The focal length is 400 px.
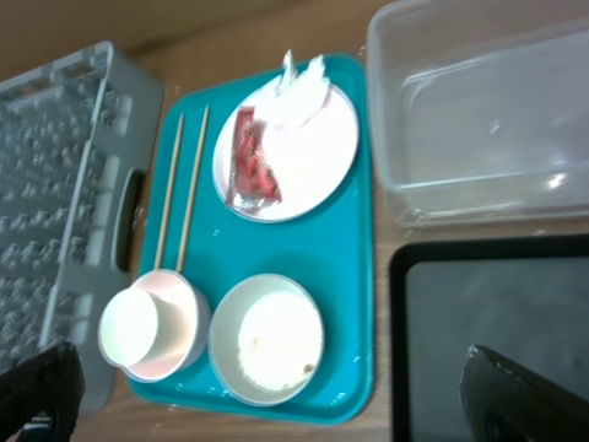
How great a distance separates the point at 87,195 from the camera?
499 mm

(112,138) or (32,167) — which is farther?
(32,167)

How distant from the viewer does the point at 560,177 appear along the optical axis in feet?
0.98

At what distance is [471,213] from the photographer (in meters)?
0.38

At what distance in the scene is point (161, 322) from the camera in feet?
1.27

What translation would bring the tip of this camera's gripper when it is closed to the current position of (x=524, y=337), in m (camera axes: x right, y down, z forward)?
(0.194, 0.061, 0.242)

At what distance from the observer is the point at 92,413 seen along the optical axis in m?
0.49

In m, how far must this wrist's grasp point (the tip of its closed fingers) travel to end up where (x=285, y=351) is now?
0.33

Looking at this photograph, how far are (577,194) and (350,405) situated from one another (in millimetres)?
260

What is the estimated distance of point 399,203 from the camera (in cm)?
35.6

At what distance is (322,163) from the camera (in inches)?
18.08

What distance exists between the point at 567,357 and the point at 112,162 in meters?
0.55

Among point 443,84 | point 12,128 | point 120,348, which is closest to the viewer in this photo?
point 120,348

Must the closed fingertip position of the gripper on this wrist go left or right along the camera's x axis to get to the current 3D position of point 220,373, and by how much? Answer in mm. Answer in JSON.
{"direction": "left", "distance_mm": 69}

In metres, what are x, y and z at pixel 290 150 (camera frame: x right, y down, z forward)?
(-0.006, -0.085, 0.482)

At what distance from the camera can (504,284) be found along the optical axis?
0.35 m

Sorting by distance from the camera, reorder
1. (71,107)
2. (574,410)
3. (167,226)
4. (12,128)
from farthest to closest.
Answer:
(12,128), (71,107), (167,226), (574,410)

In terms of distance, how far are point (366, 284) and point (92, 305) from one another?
0.34 meters

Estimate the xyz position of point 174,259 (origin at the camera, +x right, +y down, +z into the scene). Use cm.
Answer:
(-15.6, 5.0, 51.0)

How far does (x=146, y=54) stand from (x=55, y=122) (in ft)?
0.64

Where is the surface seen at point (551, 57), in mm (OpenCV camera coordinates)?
(248, -159, 397)

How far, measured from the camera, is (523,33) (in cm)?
40.7

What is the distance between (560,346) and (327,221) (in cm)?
23.2

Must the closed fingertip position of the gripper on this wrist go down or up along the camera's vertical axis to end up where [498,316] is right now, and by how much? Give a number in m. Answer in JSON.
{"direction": "down", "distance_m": 0.047}

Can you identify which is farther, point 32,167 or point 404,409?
point 32,167

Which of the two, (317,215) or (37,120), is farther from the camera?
(37,120)

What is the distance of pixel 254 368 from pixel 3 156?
2.098 ft
